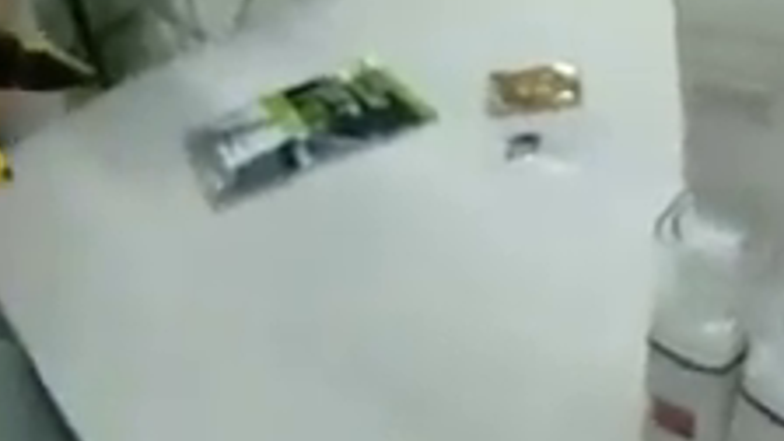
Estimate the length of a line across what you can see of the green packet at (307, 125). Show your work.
Actual size ≈ 16.2 cm
Edges: (198, 171), (405, 85)
Apparent size = √((405 - 198)² + (171 - 85)²) = 224 px
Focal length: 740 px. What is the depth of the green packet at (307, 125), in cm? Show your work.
Distance = focal length × actual size / apparent size = 740 × 16.2 / 224 = 53.5 cm
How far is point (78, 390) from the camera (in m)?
0.321
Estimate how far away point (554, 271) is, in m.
0.358
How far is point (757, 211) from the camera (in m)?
0.203
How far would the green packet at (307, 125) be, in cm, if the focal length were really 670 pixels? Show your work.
Distance = focal length × actual size / apparent size = 670 × 16.2 / 224 = 48.5 cm
